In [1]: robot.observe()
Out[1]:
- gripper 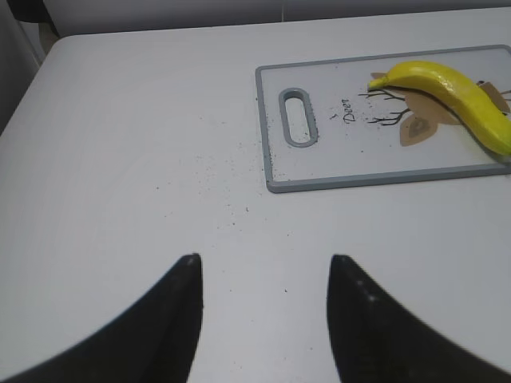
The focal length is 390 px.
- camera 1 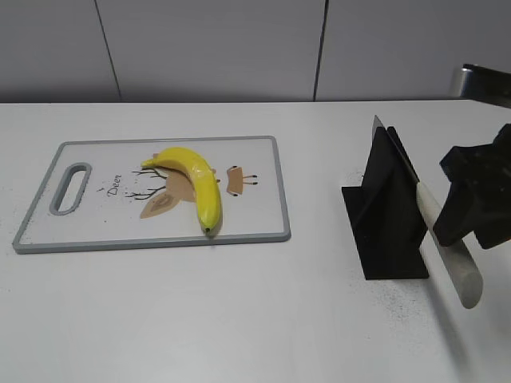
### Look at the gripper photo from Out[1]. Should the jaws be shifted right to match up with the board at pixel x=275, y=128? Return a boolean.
true

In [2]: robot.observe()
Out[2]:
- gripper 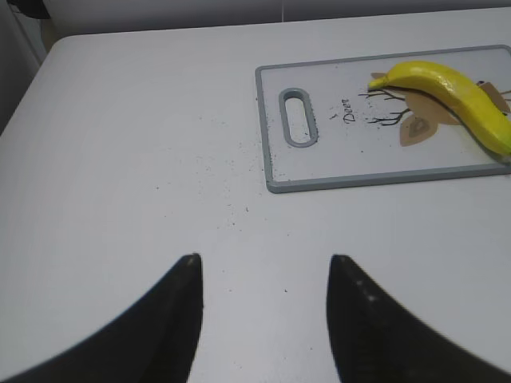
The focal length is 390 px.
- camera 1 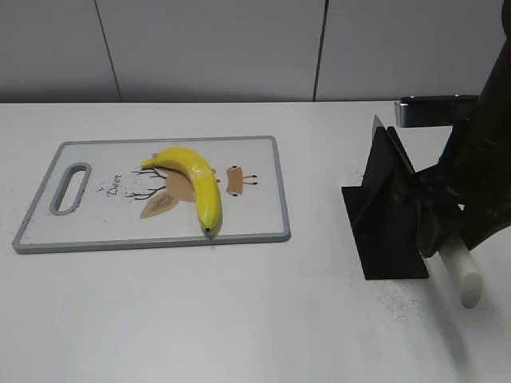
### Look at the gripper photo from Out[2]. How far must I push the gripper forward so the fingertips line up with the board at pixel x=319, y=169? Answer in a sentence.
The approach depth from the fingertips to the board at pixel x=319, y=169 is about 308 millimeters.

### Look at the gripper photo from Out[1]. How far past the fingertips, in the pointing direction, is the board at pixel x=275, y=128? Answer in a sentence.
The forward offset of the board at pixel x=275, y=128 from the gripper's fingertips along the gripper's pointing direction is 368 millimeters.

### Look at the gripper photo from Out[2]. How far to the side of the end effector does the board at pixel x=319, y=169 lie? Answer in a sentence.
The lateral move that lines the hand up with the board at pixel x=319, y=169 is 64 millimeters right.

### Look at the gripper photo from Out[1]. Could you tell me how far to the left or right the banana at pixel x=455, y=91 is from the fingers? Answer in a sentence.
The arm's lateral step to align the jaws with the banana at pixel x=455, y=91 is 225 millimeters right.

